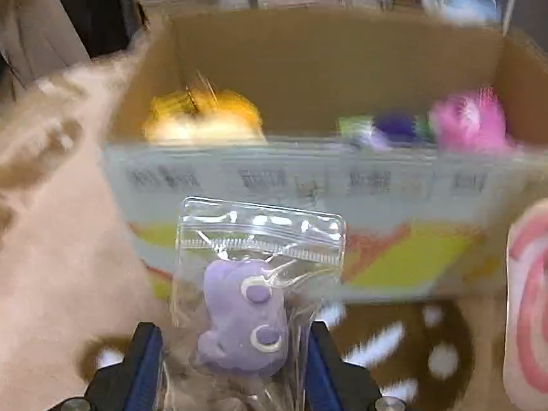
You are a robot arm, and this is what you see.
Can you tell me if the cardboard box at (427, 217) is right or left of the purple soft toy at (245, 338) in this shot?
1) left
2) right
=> 2)
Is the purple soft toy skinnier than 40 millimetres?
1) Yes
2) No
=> 1)
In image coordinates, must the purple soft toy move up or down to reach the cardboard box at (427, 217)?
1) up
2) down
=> 1)
